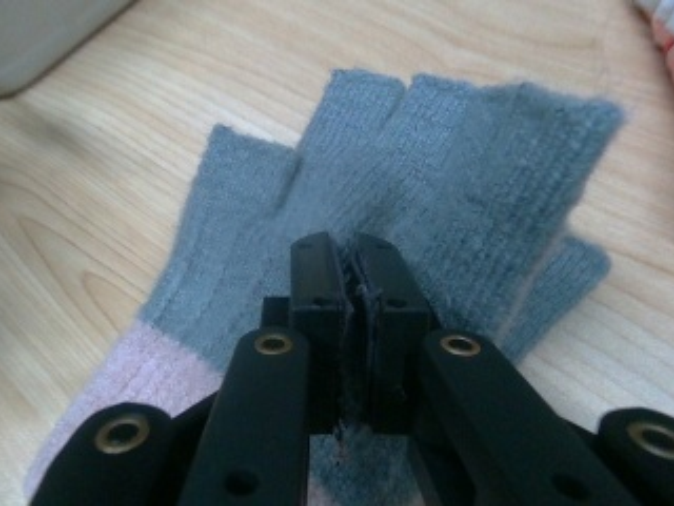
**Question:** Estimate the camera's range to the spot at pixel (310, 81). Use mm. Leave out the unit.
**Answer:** 224

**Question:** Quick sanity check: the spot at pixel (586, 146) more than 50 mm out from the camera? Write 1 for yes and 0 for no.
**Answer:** 1

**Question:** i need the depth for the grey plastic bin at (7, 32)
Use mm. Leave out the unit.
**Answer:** 211

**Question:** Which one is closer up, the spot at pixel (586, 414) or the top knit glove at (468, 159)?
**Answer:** top knit glove at (468, 159)

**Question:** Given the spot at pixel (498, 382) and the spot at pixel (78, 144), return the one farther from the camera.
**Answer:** spot at pixel (78, 144)

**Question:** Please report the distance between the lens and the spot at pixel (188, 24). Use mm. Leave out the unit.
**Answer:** 251

